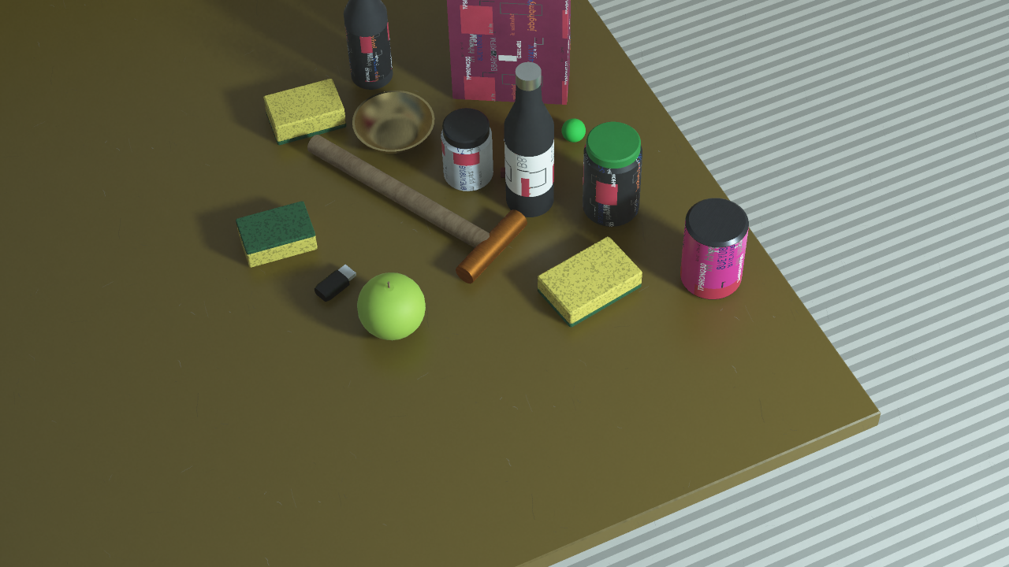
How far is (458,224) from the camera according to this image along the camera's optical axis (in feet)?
7.45

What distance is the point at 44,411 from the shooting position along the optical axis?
214.8cm

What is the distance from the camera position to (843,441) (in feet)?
9.88

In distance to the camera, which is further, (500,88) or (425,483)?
(500,88)

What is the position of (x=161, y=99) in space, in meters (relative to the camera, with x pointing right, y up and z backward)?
(-0.451, 0.242, -2.441)

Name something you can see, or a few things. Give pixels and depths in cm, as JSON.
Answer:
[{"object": "bowl", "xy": [393, 121], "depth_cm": 240.4}, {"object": "sponge", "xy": [589, 281], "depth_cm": 220.9}]

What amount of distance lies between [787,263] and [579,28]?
0.88 meters

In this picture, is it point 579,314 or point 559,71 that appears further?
point 559,71

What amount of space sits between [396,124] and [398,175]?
8.3 cm

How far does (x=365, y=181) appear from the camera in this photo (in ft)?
7.64

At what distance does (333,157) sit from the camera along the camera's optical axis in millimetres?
2345

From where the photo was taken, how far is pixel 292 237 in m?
2.25

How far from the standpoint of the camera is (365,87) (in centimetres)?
244.3

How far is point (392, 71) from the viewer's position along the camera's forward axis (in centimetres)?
245.1

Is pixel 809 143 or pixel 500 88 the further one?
pixel 809 143

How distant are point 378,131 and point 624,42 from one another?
126.1 cm

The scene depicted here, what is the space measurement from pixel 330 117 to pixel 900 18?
1.59m

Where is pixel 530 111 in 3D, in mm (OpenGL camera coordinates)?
(31, 202, -2173)
